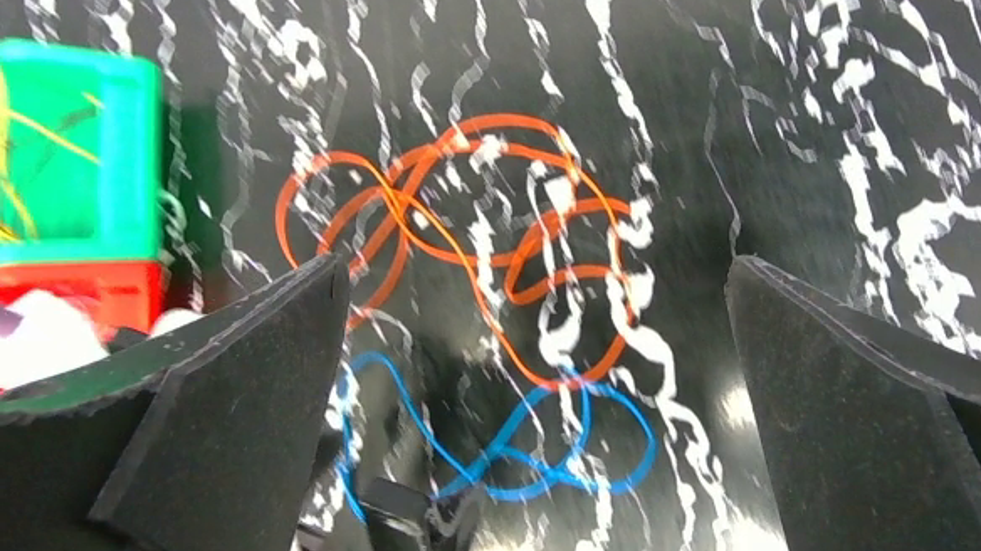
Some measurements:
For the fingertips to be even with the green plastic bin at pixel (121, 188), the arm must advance 154 mm.
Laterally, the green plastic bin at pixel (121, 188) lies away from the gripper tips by 234 mm to the left.
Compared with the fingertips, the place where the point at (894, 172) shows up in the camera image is higher.
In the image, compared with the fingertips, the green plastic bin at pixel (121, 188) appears higher.
